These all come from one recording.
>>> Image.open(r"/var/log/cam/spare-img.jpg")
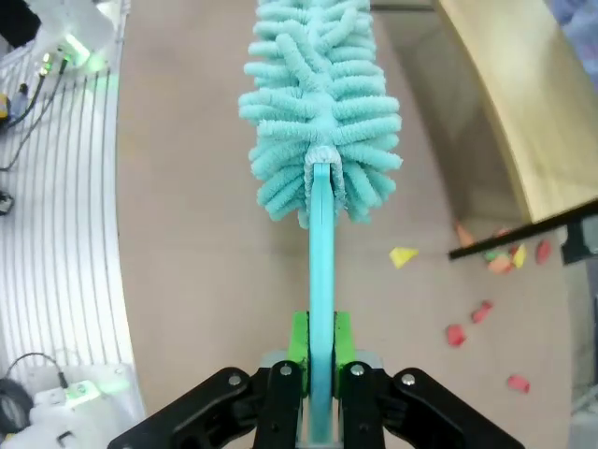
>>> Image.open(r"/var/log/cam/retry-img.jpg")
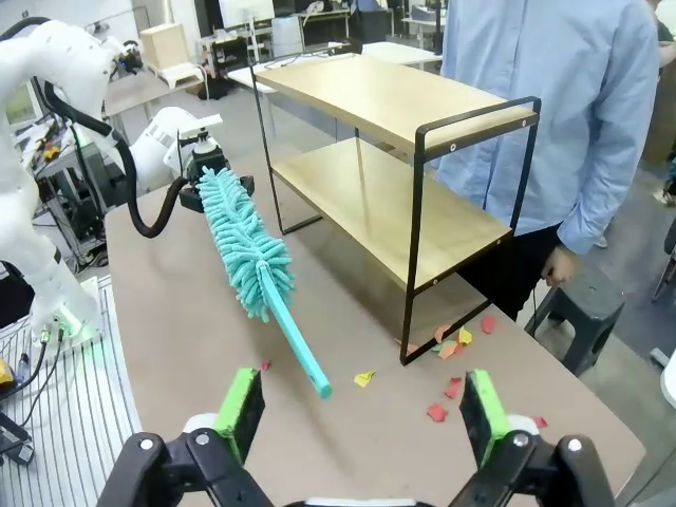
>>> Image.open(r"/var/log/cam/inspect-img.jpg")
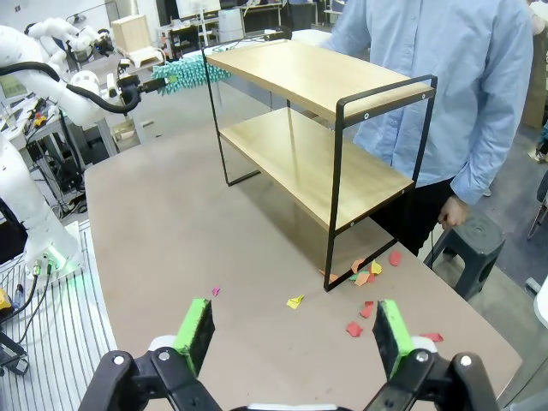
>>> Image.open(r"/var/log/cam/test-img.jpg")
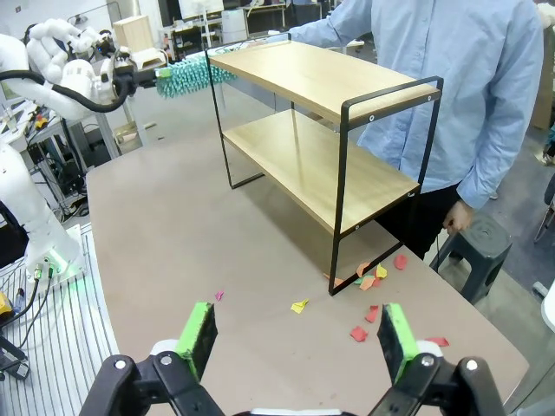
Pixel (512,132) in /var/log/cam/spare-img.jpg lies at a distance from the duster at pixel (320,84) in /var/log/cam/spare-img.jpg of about 215 millimetres.
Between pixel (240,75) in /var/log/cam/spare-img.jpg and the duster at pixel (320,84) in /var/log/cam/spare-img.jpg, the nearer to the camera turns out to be the duster at pixel (320,84) in /var/log/cam/spare-img.jpg.
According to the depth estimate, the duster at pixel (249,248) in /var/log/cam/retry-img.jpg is 422 millimetres from the camera.
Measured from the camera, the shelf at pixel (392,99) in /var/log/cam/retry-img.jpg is 429 millimetres away.
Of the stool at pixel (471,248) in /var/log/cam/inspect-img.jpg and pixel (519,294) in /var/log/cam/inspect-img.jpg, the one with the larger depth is pixel (519,294) in /var/log/cam/inspect-img.jpg.
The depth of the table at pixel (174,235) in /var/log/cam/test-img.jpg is 698 millimetres.
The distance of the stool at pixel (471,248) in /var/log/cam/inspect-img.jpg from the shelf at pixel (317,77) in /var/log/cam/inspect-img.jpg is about 1045 millimetres.
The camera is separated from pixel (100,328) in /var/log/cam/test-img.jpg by 671 millimetres.
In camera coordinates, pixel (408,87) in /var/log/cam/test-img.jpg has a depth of 373 millimetres.
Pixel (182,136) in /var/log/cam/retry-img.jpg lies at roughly 595 millimetres from the camera.
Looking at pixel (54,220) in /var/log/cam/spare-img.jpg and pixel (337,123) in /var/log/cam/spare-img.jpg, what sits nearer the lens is pixel (337,123) in /var/log/cam/spare-img.jpg.
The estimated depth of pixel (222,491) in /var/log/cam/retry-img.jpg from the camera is 82 millimetres.
